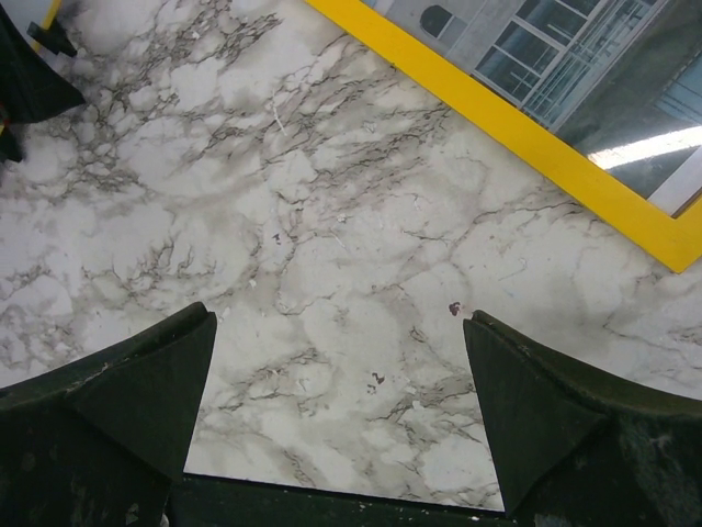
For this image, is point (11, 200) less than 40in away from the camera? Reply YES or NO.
YES.
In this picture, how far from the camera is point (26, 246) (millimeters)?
Maybe 519mm.
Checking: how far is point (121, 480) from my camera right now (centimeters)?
It's 9.6cm away.
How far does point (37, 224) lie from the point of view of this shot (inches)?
Around 19.9in.
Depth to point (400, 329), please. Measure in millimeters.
Roughly 309mm from the viewpoint.
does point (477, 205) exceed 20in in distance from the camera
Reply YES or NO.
NO.
